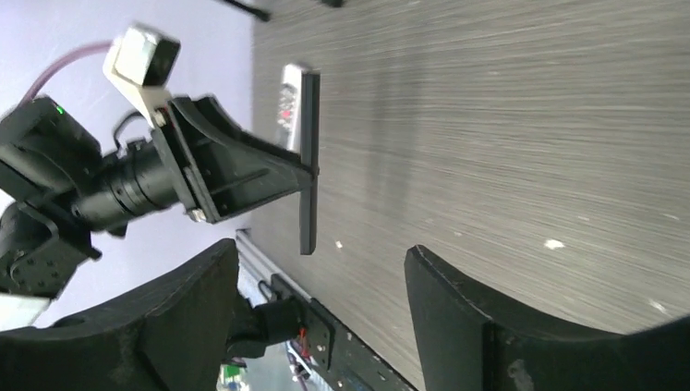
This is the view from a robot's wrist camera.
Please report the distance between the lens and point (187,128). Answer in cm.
29.8 cm
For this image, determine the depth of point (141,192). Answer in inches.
12.5 in
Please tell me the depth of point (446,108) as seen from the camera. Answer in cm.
34.6 cm
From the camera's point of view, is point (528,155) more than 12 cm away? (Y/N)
Y
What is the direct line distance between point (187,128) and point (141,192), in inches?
2.8 in
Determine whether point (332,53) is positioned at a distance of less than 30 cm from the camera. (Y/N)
N
